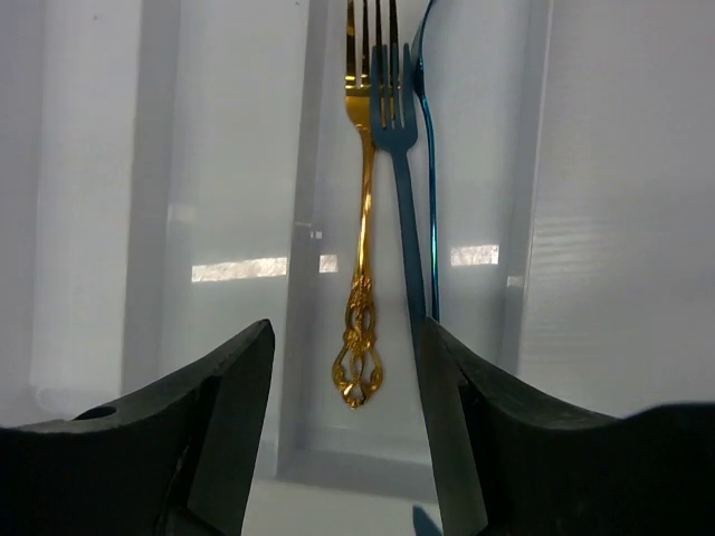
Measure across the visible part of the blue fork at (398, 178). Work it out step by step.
Actual size ≈ 15.4 cm
Opposite edges: (386, 46), (416, 358)
Size in pixels = √((416 − 386)² + (358 − 46)²) = 313 px
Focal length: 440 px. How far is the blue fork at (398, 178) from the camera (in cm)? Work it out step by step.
Depth = focal length × actual size ÷ size in pixels = 440 × 15.4 ÷ 313 = 21.6 cm
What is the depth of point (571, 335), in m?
0.21
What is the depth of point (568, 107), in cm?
21.2
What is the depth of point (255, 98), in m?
0.23
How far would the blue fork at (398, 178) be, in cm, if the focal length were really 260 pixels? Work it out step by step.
Depth = focal length × actual size ÷ size in pixels = 260 × 15.4 ÷ 313 = 12.8 cm
